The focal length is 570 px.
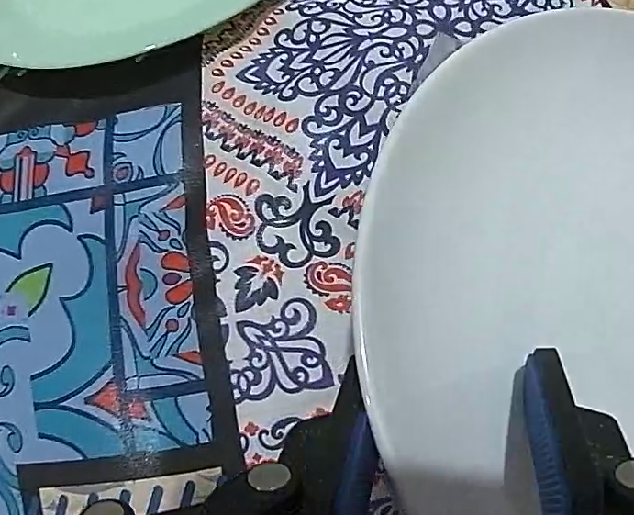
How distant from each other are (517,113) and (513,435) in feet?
0.267

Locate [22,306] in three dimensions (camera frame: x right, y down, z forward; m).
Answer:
(-0.096, 0.016, 0.163)

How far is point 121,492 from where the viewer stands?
14.3cm

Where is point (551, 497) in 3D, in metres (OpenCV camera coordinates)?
(0.035, 0.039, 0.079)

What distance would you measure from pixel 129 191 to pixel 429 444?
12.5 cm

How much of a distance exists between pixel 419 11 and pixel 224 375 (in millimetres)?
141

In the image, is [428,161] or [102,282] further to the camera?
[102,282]

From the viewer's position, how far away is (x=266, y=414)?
15.2cm

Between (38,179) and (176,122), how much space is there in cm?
5.4

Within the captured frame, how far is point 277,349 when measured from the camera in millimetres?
159

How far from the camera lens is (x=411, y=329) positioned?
0.372 feet

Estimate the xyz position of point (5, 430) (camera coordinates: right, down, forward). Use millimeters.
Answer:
(-98, 51, 147)

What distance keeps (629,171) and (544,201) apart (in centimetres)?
3.3

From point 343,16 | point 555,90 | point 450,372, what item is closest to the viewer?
point 450,372

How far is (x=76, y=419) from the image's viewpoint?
0.150 m

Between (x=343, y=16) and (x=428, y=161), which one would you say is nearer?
(x=428, y=161)

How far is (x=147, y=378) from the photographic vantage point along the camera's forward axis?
0.158m

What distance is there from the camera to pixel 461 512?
98 mm

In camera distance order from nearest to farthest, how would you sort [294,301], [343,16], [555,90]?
[555,90] → [294,301] → [343,16]

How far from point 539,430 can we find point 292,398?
0.076 m

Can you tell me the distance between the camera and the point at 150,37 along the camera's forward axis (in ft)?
0.618

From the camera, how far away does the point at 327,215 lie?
170 mm
